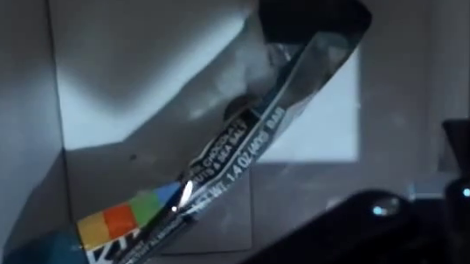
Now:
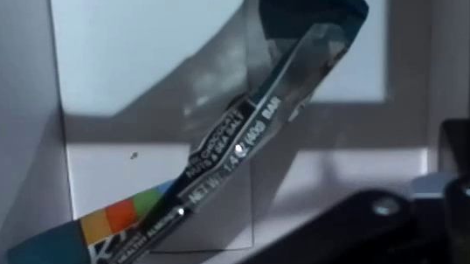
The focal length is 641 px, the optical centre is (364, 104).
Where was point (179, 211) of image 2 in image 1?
moved
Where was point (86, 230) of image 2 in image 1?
moved
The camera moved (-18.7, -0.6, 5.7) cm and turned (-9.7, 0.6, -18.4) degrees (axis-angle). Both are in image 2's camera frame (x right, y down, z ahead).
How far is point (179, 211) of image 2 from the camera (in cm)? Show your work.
Same point in image 1: it moved, so can't triangulate
Estimated depth ≈ 20.0 cm
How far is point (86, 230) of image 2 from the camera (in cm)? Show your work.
Same point in image 1: it moved, so can't triangulate
Estimated depth ≈ 20.5 cm
